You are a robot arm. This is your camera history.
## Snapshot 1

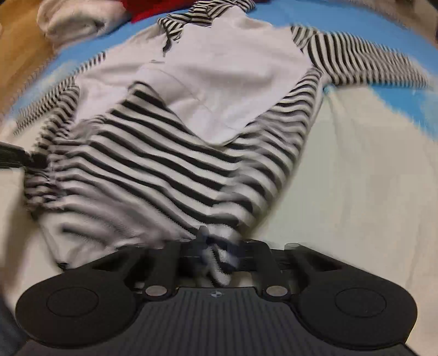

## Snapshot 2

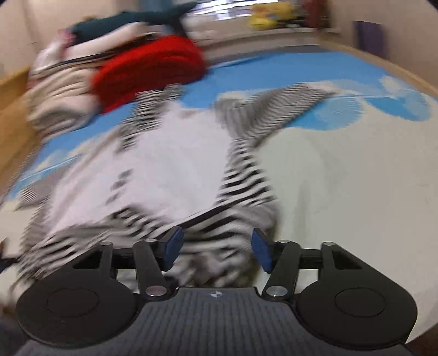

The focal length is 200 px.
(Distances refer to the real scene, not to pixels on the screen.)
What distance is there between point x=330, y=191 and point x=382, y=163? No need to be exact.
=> 125 mm
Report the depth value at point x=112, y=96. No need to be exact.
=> 886 mm
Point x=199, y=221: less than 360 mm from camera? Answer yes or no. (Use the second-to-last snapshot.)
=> Yes
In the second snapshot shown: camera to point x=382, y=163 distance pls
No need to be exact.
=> 257 mm
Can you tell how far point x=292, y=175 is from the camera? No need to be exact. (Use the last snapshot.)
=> 291 mm
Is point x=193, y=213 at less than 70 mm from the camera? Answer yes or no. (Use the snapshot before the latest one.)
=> No
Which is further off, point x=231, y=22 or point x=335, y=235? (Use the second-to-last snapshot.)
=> Point x=231, y=22
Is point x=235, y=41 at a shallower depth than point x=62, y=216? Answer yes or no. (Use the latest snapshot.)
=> No
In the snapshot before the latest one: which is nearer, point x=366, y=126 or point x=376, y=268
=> Point x=376, y=268
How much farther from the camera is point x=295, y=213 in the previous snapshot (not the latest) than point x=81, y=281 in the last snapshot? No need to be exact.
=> 110 mm
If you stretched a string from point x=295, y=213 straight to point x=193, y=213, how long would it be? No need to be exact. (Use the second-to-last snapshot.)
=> 84 mm
